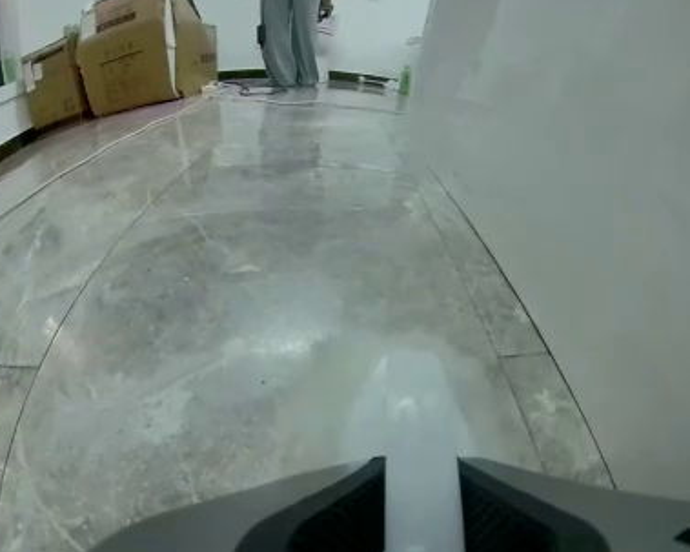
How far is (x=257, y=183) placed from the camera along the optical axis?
0.422 m

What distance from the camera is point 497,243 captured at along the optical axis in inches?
11.80

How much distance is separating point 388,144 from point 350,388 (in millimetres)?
621

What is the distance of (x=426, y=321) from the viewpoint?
221 mm

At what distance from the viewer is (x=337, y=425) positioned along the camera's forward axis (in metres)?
0.154

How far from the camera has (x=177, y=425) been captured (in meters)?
0.151

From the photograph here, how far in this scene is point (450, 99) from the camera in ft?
1.473

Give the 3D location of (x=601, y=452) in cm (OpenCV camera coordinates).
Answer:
(18.8, 12.9, 12.0)

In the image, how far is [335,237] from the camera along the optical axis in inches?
12.31

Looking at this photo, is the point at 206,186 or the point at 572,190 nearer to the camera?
the point at 572,190

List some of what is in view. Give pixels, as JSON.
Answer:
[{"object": "pale translucent handle", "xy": [423, 503]}]

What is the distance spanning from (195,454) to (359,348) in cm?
12.9

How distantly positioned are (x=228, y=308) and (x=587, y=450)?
1.003ft

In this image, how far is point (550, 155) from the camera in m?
0.213

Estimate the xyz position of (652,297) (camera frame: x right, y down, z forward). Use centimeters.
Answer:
(19.6, 0.4, 11.0)

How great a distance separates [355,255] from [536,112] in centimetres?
24.6

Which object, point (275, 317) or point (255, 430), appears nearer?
point (255, 430)

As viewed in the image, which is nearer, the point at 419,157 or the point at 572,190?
the point at 572,190
